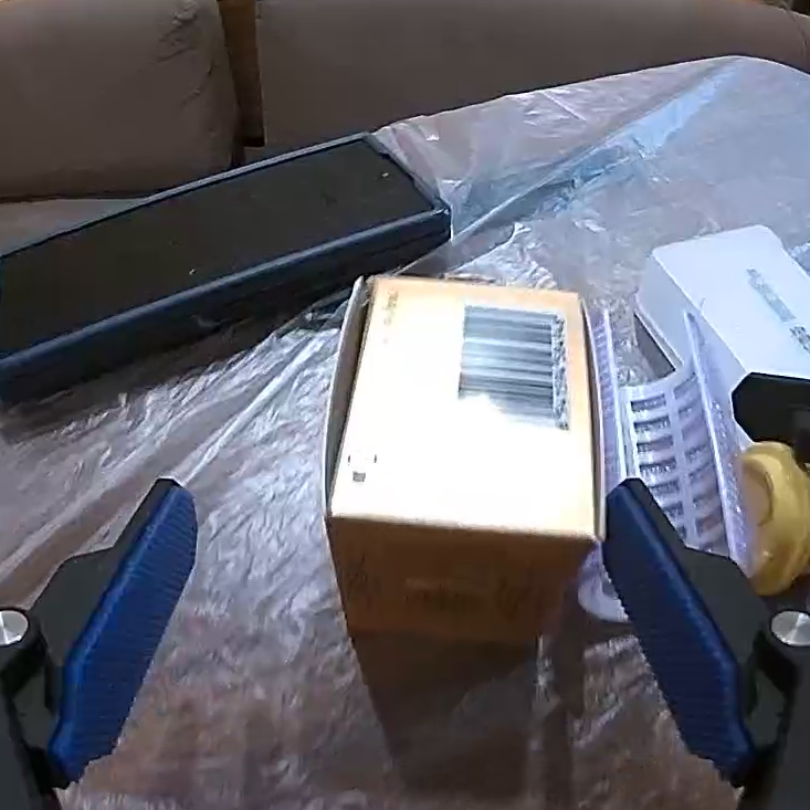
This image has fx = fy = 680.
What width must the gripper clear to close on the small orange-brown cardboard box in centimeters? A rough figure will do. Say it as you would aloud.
Five centimetres
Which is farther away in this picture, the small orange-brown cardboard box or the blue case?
The blue case
